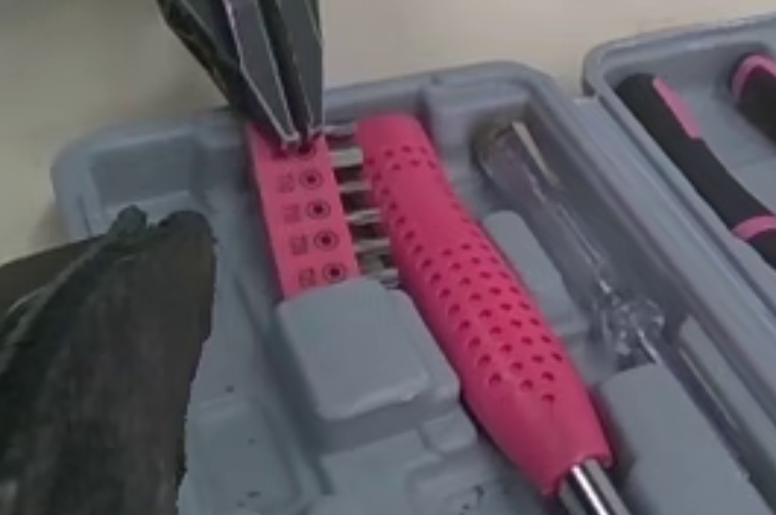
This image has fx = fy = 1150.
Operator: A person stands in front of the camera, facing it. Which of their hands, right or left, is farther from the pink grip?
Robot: Right.
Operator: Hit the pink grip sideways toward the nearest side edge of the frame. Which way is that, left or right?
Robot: Right.
